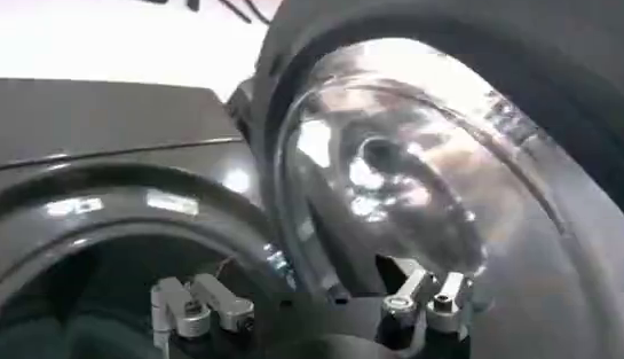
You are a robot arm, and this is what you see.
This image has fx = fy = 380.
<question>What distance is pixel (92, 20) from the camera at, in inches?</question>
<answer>The camera is 77.5 in from pixel (92, 20).</answer>
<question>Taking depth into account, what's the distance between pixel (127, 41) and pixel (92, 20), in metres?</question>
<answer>It's about 0.205 m.</answer>
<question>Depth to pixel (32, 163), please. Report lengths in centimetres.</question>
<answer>I'd estimate 44.1 cm.</answer>
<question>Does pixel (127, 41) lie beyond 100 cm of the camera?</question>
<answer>Yes.</answer>
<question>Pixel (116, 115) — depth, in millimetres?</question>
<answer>569 mm.</answer>
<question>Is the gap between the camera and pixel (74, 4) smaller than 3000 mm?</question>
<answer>Yes.</answer>
